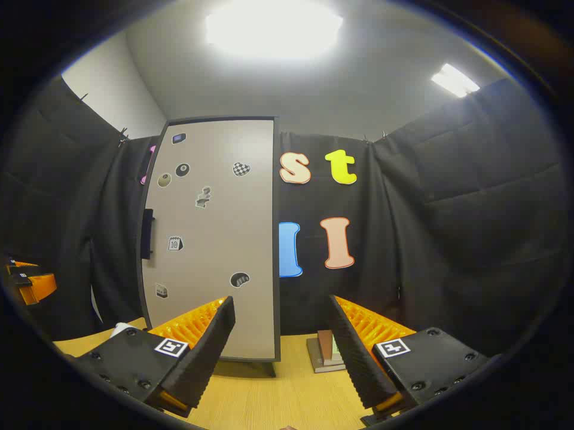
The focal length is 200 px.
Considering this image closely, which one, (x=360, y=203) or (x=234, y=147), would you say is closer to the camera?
(x=234, y=147)

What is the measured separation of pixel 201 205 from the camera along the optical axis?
0.45 metres

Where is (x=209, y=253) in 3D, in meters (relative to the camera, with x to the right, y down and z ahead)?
(-0.188, 0.106, 0.427)

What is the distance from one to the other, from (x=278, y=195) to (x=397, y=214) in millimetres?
657

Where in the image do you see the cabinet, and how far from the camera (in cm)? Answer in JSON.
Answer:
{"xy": [212, 238], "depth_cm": 43.6}

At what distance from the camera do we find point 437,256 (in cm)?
57.8

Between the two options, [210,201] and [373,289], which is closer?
[210,201]

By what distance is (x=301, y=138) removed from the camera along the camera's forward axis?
116.8cm

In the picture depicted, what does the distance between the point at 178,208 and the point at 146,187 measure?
0.14m

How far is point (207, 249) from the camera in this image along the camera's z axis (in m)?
0.43

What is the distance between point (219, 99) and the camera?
6.022 ft

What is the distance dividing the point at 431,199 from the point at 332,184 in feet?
1.86

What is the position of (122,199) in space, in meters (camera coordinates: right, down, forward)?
(-0.933, -0.107, 0.787)

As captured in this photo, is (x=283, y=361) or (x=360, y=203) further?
(x=360, y=203)

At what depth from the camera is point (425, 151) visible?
2.317 feet

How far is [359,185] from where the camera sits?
107.2 cm

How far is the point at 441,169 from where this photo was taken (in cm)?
61.7

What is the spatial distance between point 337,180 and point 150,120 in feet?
8.08
